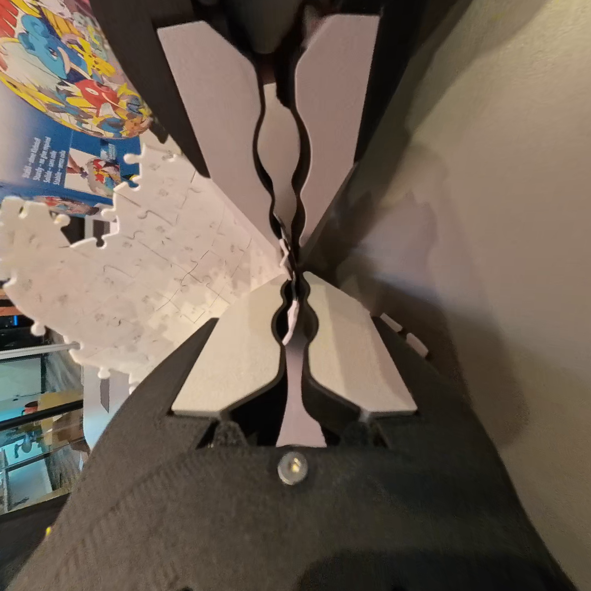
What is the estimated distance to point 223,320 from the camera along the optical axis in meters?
0.092

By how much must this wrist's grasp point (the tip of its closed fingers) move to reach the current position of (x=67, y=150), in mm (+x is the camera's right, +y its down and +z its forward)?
(-172, -99, 45)

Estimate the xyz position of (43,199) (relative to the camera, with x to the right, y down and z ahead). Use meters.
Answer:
(-0.193, -0.073, 0.190)

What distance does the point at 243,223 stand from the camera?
117 mm

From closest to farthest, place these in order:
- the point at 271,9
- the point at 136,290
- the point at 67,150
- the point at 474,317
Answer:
the point at 271,9 < the point at 474,317 < the point at 136,290 < the point at 67,150

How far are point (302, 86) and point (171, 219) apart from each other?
0.106 meters

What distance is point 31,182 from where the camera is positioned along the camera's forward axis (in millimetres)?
173

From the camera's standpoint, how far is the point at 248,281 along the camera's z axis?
0.169 meters

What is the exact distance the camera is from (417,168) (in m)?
0.118

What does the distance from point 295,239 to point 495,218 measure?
8.5cm

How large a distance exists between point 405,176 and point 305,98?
2.50 inches

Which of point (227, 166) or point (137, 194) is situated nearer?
point (227, 166)

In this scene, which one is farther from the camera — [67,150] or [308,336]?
[67,150]

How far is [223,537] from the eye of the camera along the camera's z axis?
41 millimetres

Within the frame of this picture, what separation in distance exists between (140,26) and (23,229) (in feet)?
0.324

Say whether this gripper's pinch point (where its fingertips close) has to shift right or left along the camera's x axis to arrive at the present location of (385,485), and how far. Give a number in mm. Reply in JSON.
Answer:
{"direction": "right", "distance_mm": 17}

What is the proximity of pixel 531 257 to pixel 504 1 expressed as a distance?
0.100 metres

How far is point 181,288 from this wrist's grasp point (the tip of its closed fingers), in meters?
0.077

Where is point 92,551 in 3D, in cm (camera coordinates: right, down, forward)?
(-3.2, 4.1, 3.9)

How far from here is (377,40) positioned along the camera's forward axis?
76 mm

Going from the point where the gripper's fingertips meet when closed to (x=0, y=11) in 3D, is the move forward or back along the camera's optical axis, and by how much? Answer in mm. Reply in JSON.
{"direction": "forward", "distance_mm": 19}

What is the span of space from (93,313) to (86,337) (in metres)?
0.013

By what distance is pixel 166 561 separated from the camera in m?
0.038

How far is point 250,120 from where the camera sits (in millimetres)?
85

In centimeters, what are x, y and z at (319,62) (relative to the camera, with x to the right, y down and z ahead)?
(0.8, -7.3, 7.7)

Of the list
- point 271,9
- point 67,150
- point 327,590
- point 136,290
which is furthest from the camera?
point 67,150

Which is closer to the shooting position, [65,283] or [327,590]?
[327,590]
